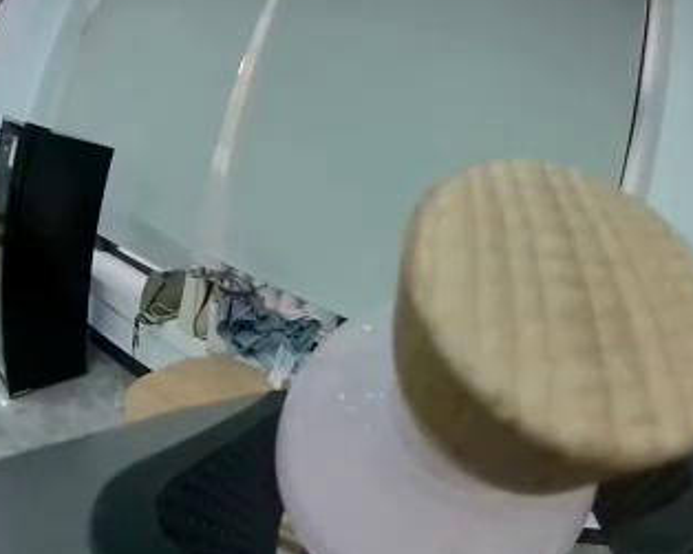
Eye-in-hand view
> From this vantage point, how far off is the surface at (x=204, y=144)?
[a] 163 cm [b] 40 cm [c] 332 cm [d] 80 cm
[a] 163 cm
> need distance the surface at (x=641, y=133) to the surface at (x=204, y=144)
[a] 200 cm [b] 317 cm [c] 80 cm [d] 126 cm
[a] 200 cm
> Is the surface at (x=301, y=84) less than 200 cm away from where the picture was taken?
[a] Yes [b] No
[a] Yes
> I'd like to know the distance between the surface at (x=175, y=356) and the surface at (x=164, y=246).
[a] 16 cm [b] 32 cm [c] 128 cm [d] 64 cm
[d] 64 cm
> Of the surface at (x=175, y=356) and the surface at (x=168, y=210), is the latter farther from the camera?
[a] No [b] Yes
[b] Yes
